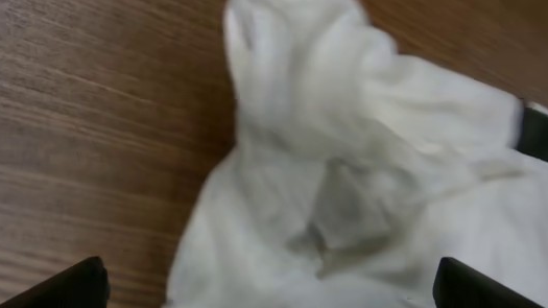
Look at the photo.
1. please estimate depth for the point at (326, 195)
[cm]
Depth: 14.6 cm.
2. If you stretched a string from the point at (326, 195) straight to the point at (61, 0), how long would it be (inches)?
Around 4.7 in, point to point.
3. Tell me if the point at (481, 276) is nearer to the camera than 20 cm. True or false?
True
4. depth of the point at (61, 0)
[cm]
The point at (61, 0) sits about 10.7 cm away.
